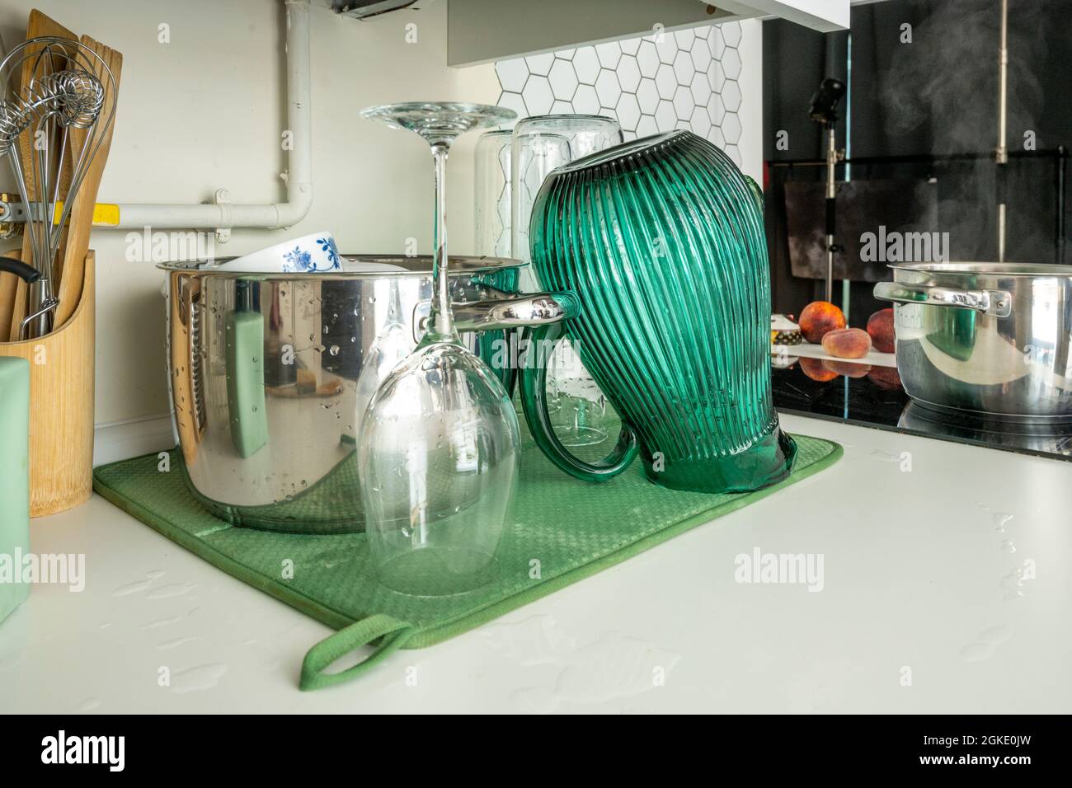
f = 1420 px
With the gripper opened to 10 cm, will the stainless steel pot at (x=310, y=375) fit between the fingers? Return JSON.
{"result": false}
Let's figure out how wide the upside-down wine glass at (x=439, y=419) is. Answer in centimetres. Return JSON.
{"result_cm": 8}
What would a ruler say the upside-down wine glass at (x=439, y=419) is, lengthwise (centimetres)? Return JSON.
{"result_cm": 24}
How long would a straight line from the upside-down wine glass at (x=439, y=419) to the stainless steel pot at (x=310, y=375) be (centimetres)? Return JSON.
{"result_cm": 11}
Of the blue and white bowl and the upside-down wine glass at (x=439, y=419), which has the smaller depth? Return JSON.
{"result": "upside-down wine glass"}
